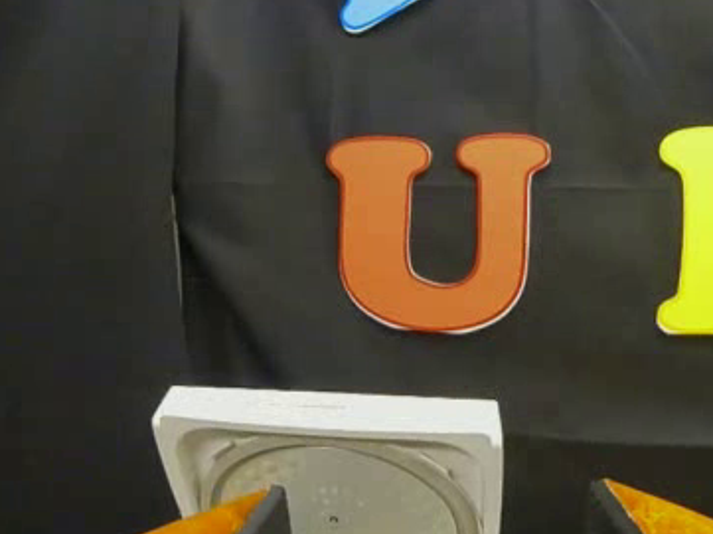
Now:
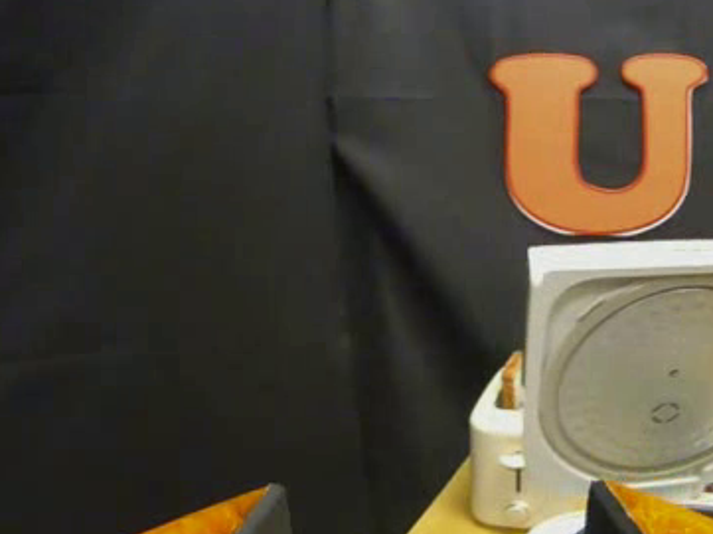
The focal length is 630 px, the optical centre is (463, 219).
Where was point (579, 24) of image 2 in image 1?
[422, 100]
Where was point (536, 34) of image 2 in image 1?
[377, 113]
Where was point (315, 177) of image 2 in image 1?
[163, 258]
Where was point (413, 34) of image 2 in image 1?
[258, 114]
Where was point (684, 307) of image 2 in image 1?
[324, 463]
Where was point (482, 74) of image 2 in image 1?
[320, 158]
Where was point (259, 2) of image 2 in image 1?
[104, 88]
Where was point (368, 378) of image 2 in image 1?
hidden
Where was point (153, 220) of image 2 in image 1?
out of view
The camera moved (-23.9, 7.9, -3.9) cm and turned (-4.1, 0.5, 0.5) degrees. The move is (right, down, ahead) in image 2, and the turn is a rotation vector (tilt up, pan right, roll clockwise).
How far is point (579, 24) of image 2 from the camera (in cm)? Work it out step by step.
Match in image 1: (422, 100)
Lens distortion: too large to triangulate
Depth by eye ≈ 86.6 cm
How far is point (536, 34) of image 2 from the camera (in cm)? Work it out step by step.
Match in image 1: (377, 113)
Lens distortion: too large to triangulate
Depth by eye ≈ 88.0 cm
